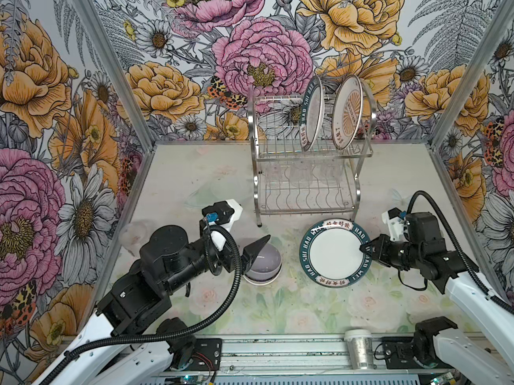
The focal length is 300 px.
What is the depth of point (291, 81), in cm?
107.7
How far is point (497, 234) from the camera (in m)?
0.932
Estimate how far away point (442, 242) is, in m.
0.639
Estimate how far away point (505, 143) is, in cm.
90.2
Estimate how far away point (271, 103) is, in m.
1.144
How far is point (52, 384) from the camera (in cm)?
41.5
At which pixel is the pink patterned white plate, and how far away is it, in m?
(345, 122), 0.858 m
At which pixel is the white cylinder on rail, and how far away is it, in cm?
(360, 349), 72.2 cm
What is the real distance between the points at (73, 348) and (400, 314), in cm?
74.7
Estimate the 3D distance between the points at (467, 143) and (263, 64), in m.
0.783
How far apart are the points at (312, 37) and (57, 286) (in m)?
1.002
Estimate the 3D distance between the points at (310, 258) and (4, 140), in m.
0.755
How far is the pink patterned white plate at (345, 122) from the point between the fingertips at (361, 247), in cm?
35.3
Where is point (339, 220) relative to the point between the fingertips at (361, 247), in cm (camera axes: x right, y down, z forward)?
-5.0, -6.7, 5.7
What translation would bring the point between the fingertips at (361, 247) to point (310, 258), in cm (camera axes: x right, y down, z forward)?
-13.8, 3.5, 1.9
